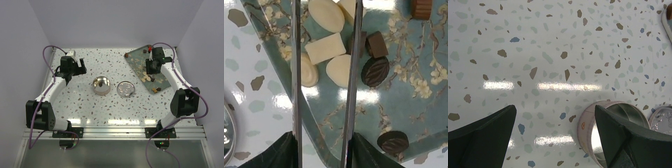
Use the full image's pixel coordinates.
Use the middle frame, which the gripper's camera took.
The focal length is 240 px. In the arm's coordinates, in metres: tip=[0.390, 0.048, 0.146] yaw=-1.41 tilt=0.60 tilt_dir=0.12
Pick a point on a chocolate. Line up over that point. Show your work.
Chocolate: at (326, 50)
Going straight down, the gripper lands at: (320, 94)
Error right in the picture: about 0.006 m
Error up in the picture: about 0.049 m
Picture right, in the arm's axes = (cos(yaw), sin(yaw)) = (cos(-1.41), sin(-1.41)) = (0.160, -0.987)
Picture up, in the arm's axes = (-sin(yaw), cos(yaw)) = (0.987, 0.160)
Move = error right * picture right + error up * picture up = 0.006 * (0.160, -0.987) + 0.049 * (0.987, 0.160) = (0.049, 0.002) m
Target = tip + move = (0.390, 0.048) + (0.049, 0.002) = (0.439, 0.050) m
Length of the move = sqrt(0.049^2 + 0.002^2) = 0.049 m
Already lined up (within 0.02 m)? 0.049 >= 0.02, so no
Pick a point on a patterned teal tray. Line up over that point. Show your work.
Patterned teal tray: at (443, 80)
Going straight down, the gripper lands at: (320, 94)
Error right in the picture: about 0.138 m
Error up in the picture: about 0.015 m
Picture right, in the arm's axes = (cos(yaw), sin(yaw)) = (cos(-1.41), sin(-1.41)) = (0.160, -0.987)
Picture up, in the arm's axes = (-sin(yaw), cos(yaw)) = (0.987, 0.160)
Move = error right * picture right + error up * picture up = 0.138 * (0.160, -0.987) + 0.015 * (0.987, 0.160) = (0.037, -0.134) m
Target = tip + move = (0.390, 0.048) + (0.037, -0.134) = (0.427, -0.086) m
Length of the move = sqrt(0.037^2 + (-0.134)^2) = 0.139 m
Already lined up (within 0.02 m)? 0.139 >= 0.02, so no
